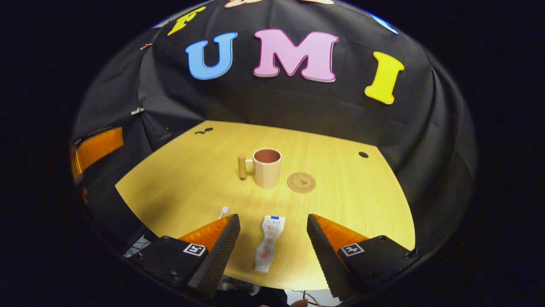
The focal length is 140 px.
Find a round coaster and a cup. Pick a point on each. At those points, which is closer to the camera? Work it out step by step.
Round coaster: at (301, 181), depth ≈ 41.2 cm
Cup: at (267, 177), depth ≈ 36.5 cm
Comparison: 36.5 < 41.2
Closer to the camera: cup
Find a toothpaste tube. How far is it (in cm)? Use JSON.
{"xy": [273, 222], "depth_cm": 27.7}
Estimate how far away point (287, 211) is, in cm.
31.9
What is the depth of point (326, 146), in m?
0.620
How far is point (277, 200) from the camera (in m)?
0.350
